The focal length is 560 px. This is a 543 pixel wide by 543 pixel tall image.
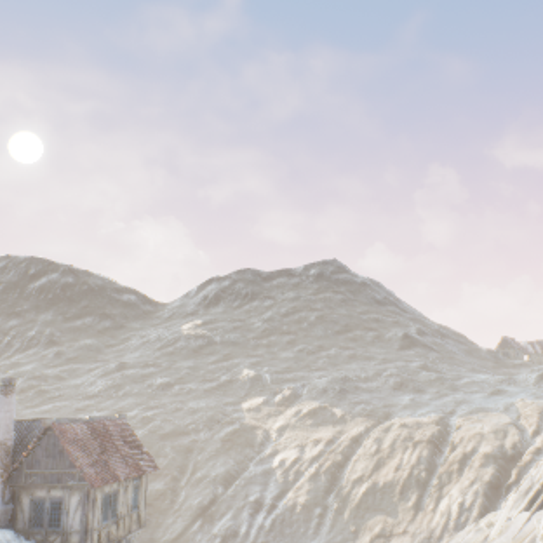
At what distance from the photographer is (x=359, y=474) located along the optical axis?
55.5 m

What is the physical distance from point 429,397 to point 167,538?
43.2 meters

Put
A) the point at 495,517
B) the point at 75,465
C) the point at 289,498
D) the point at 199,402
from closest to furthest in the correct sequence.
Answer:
1. the point at 75,465
2. the point at 495,517
3. the point at 289,498
4. the point at 199,402

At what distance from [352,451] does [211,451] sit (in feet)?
53.0

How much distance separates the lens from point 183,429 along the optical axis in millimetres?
70920

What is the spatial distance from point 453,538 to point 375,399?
34538 mm

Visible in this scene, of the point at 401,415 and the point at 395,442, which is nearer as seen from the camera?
the point at 395,442

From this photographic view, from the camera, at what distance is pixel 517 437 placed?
55.3 m

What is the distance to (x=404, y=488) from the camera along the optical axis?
51.6 m

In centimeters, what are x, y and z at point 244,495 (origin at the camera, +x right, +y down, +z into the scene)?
(-245, 2199, 5480)

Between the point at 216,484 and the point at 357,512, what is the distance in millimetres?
15341

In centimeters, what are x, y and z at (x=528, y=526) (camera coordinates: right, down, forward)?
(1612, 1599, 3415)

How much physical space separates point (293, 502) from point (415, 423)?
60.4 ft

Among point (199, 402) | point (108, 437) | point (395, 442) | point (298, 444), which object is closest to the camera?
point (108, 437)

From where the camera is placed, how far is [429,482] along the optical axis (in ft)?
171

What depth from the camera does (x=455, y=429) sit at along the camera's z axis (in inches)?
2418

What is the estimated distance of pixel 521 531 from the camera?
34.4 m

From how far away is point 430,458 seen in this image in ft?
182

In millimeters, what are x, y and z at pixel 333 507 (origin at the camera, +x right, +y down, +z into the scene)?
(5904, 22014, 51658)

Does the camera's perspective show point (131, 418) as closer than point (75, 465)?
No

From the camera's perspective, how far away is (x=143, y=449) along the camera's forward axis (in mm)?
33306

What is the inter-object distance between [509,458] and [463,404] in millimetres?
21353

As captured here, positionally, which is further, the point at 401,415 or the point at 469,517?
the point at 401,415
